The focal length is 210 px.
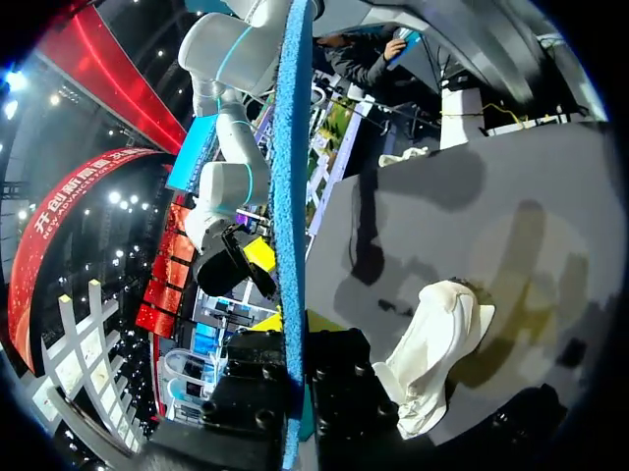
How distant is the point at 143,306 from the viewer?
5.019m

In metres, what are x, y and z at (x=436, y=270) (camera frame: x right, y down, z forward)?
(0.229, 0.063, 0.314)

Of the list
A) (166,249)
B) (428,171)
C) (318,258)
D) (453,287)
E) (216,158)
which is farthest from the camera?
(166,249)

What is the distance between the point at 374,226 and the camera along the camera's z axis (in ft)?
1.807

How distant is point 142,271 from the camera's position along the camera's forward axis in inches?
199.97

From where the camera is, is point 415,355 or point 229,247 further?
point 229,247

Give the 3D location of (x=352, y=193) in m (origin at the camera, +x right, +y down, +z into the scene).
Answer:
(0.167, -0.153, 0.753)

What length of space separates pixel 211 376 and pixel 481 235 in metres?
5.942

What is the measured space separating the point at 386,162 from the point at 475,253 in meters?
0.697

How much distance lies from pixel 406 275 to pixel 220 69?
0.505 metres

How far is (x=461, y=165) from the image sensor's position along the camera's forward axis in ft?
0.998

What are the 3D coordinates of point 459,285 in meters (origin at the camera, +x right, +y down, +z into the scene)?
(0.181, 0.060, 0.194)

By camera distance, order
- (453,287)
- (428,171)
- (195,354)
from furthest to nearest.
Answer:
1. (195,354)
2. (428,171)
3. (453,287)

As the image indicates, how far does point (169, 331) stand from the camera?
17.137 feet

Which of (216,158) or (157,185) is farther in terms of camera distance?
(157,185)

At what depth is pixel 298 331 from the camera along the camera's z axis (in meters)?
0.063

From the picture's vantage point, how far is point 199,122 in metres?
1.869

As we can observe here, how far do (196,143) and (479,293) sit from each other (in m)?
2.487

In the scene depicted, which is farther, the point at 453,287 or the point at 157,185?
the point at 157,185

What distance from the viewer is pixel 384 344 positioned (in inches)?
14.30

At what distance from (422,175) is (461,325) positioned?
356 mm

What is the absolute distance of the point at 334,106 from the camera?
2334mm

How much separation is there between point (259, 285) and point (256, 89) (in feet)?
1.068
